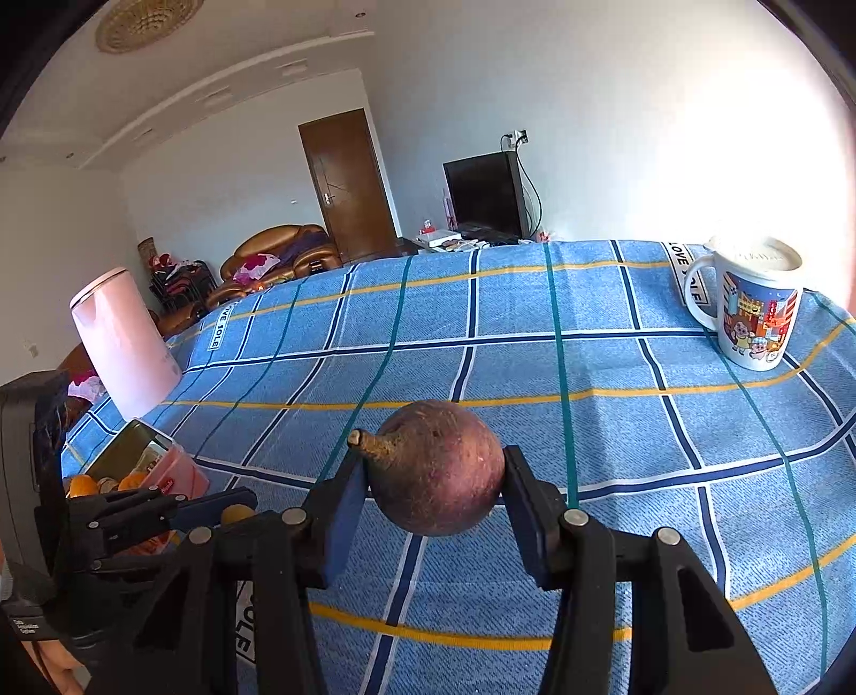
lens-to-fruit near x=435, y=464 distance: 9 cm
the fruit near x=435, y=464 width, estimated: 4 cm
